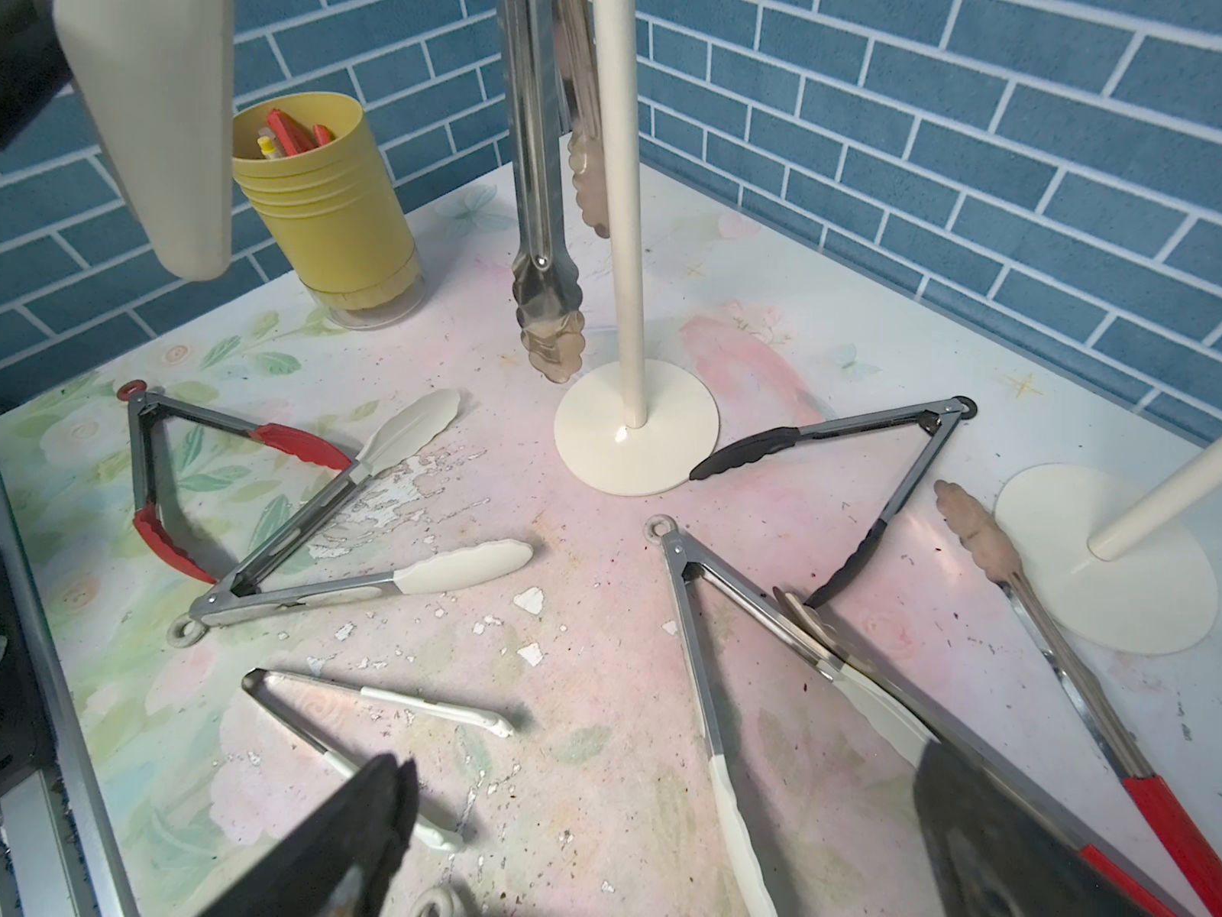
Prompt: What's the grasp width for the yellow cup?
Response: 106 millimetres.

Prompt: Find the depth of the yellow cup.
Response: 423 millimetres.

